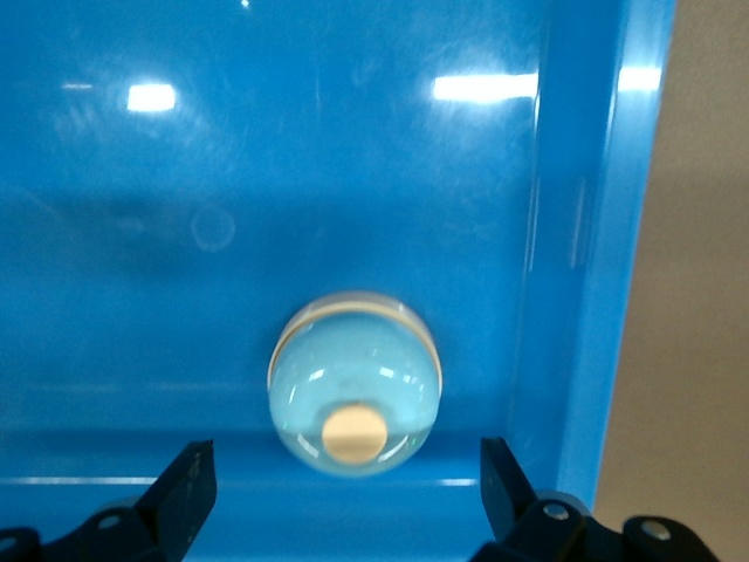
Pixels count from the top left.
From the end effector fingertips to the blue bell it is four centimetres.
